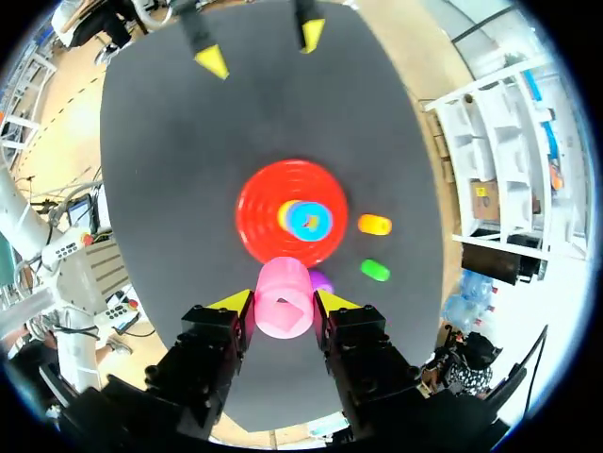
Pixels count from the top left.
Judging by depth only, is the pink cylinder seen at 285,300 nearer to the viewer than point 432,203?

yes

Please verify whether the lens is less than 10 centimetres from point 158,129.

no

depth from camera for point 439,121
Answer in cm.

106.4 centimetres

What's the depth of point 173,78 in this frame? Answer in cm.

25.6 centimetres

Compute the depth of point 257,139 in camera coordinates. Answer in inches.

11.7 inches

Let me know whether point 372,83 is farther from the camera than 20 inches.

no

